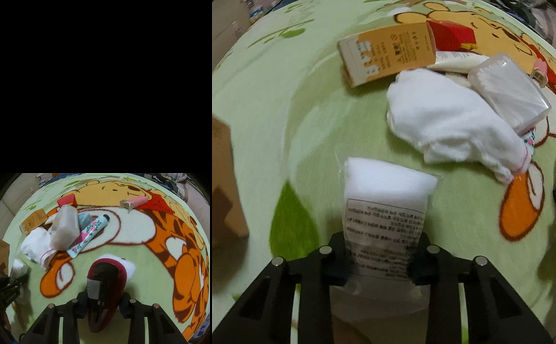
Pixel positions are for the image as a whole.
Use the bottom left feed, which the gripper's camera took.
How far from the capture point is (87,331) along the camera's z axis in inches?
4.03

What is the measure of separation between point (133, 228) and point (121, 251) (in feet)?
0.204

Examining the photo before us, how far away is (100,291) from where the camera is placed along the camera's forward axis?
69 mm

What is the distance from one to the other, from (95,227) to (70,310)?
0.139 meters

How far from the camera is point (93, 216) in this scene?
0.164 m

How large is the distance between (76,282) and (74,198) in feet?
0.693

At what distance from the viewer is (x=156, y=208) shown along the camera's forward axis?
166 mm

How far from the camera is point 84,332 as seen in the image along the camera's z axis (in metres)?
0.102

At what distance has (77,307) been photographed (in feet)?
0.226

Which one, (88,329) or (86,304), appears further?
(88,329)

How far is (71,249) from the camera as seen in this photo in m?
0.140

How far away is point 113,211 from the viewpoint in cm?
16.4

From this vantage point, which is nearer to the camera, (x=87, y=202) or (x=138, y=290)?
(x=138, y=290)

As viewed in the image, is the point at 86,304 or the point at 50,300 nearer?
the point at 86,304

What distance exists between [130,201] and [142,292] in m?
0.201

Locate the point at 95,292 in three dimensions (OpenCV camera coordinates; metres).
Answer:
(-0.007, 0.026, 0.071)

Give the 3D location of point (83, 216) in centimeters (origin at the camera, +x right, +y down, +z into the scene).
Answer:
(-4.2, -10.0, 14.4)

